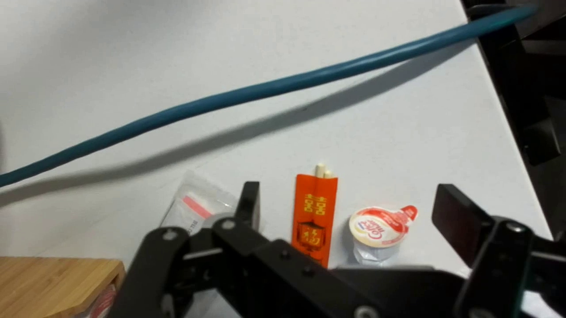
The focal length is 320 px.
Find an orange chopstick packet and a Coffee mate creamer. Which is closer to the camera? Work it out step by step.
Orange chopstick packet: at (314, 216), depth ≈ 22.3 cm
Coffee mate creamer: at (379, 234), depth ≈ 19.8 cm
Compare the depths: 19.8 < 22.3
Answer: Coffee mate creamer
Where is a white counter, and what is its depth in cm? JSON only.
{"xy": [398, 145], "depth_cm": 20.2}
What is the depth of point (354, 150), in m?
0.207
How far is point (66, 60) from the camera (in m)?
0.213
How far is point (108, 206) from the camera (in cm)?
24.8
